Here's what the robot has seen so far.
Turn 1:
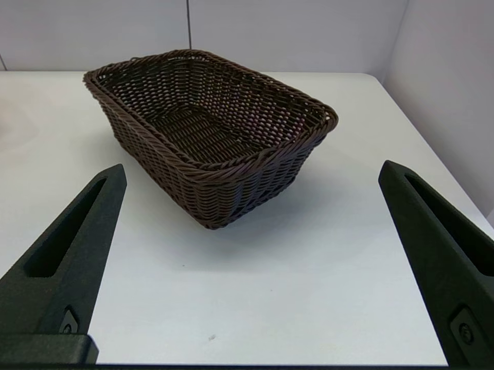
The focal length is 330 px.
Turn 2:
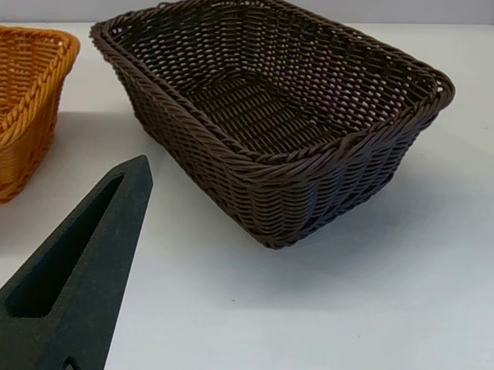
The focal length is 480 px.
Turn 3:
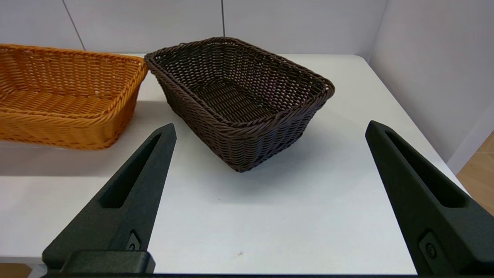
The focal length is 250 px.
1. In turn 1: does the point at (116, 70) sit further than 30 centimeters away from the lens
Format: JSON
{"value": true}
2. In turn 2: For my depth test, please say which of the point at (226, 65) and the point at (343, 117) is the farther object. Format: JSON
{"value": "point at (226, 65)"}
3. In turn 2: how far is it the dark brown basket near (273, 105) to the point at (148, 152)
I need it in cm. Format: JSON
{"value_cm": 13.8}
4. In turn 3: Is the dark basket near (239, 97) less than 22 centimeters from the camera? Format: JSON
{"value": false}
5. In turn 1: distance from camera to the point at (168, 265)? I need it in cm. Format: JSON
{"value_cm": 31.0}
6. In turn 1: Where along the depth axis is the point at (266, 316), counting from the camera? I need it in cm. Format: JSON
{"value_cm": 27.1}
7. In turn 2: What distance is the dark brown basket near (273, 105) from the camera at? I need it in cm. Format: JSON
{"value_cm": 50.2}
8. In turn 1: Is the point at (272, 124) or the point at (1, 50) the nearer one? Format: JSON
{"value": "point at (272, 124)"}
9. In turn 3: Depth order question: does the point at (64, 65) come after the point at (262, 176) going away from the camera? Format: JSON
{"value": true}
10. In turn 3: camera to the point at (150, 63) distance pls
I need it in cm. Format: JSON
{"value_cm": 41.2}
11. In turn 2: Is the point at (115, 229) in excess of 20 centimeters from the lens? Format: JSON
{"value": false}
